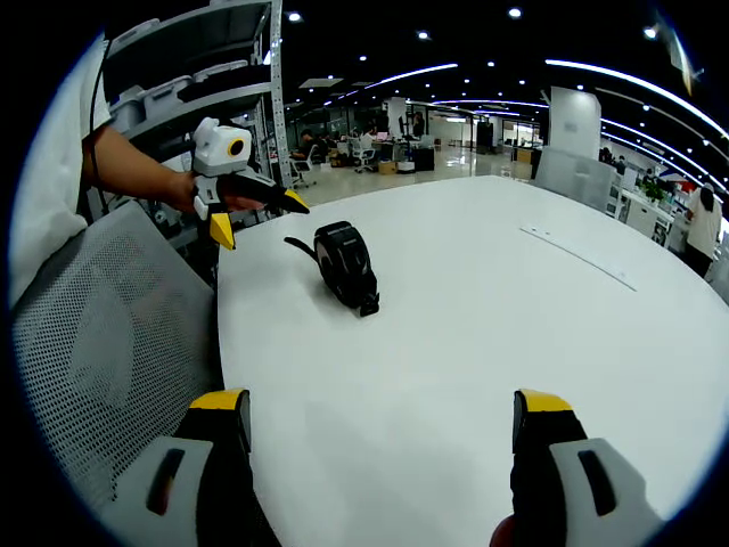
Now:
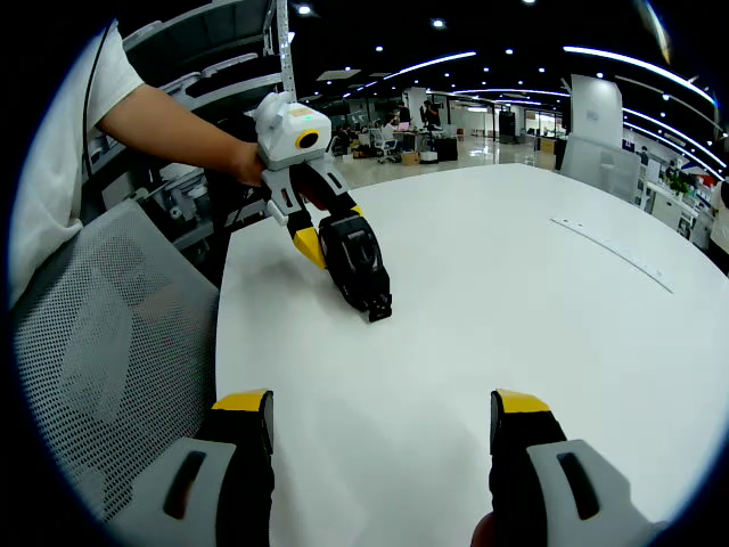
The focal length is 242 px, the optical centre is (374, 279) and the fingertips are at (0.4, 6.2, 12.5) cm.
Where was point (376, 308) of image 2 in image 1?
[366, 304]
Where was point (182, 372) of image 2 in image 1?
[185, 367]
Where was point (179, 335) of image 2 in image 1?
[179, 333]
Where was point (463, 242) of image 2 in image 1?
[439, 250]
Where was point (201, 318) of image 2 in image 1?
[199, 317]
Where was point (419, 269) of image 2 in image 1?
[402, 274]
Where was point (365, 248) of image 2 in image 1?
[358, 254]
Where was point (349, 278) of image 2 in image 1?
[342, 280]
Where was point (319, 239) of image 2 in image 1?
[315, 245]
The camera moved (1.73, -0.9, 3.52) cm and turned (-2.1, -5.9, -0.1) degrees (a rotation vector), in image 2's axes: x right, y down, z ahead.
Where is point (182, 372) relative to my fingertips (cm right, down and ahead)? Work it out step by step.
Same point in image 1: (185, 367)
Lens distortion: too large to triangulate
Estimated depth ≈ 17.1 cm
Right of the camera ≈ -19.0 cm
Down from the camera ≈ 9.2 cm
Offset = (right, down, depth) − fingertips = (-19.0, 9.2, 17.1) − (0.4, 6.2, 12.5) = (-19.4, 3.0, 4.6) cm
If I closed now, would that point be between the fingertips? no
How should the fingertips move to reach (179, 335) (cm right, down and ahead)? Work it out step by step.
Same point in image 1: (179, 333)
Lens distortion: too large to triangulate
Estimated depth ≈ 19.5 cm
Right of the camera ≈ -21.2 cm
Down from the camera ≈ 6.1 cm
Offset = (right, down, depth) − fingertips = (-21.2, 6.1, 19.5) − (0.4, 6.2, 12.5) = (-21.6, -0.1, 7.0) cm
If I closed now, would that point be between the fingertips? no
